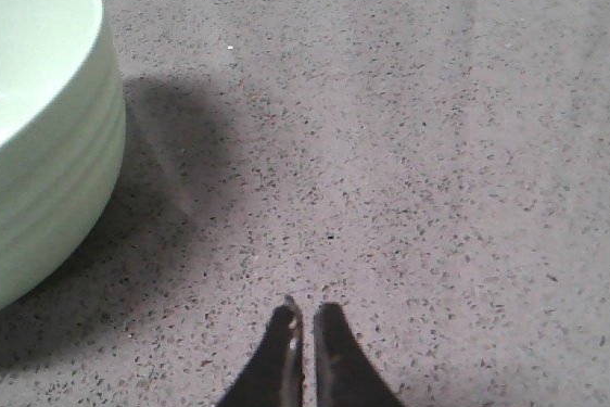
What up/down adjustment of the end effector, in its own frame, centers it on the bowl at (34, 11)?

Up: 6.4 cm.

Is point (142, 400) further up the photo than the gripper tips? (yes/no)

No.

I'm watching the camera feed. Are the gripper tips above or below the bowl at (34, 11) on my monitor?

Below.

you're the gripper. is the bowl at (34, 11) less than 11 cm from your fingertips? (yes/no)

No.

